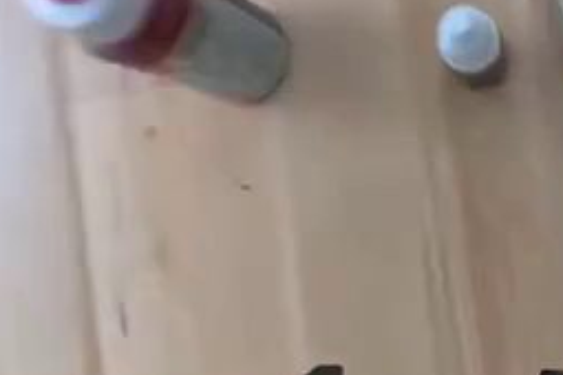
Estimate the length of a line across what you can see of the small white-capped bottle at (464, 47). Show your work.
Physical size ≈ 2.0 cm
Endpoints: (438, 54), (502, 38)
Size in the image = √((502 - 438)² + (54 - 38)²) = 66 px
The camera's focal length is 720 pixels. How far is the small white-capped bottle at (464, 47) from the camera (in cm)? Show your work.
Distance from the camera = focal length × physical size / size in the image = 720 × 2.0 / 66 = 21.8 cm
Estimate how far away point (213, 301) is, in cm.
27.0
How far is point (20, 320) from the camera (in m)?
0.294
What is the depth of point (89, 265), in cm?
28.3
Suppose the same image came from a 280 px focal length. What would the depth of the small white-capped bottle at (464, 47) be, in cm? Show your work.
Distance from the camera = focal length × physical size / size in the image = 280 × 2.0 / 66 = 8.5 cm
